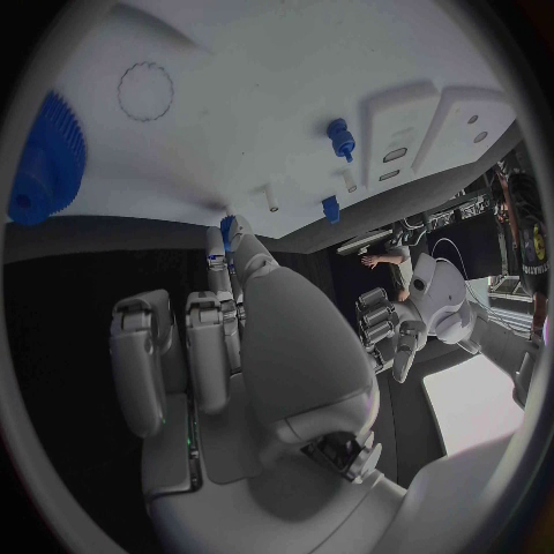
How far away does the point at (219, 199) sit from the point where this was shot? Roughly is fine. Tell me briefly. Seen from the camera, the point at (219, 199) lies at a depth of 12 cm.
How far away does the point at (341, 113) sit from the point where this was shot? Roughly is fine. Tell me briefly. Seen from the camera, the point at (341, 113) lies at a depth of 7 cm.
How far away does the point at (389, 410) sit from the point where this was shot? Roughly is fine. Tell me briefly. Seen from the camera, the point at (389, 410) lies at a depth of 141 cm.
